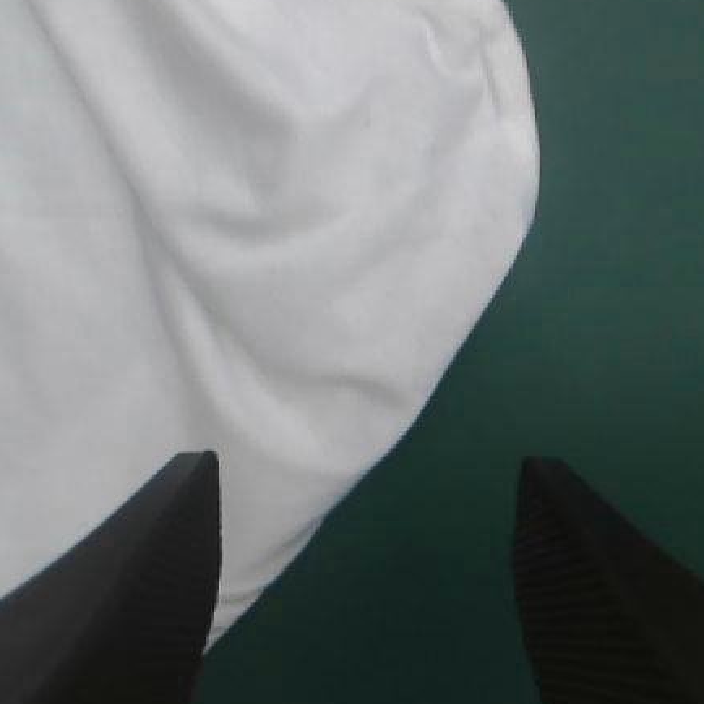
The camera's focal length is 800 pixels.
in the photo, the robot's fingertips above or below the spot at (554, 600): Above
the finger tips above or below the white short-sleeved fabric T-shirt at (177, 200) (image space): Below
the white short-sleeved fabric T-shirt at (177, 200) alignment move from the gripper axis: Left: 6 cm, then up: 1 cm
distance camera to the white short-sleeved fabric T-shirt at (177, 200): 25 cm
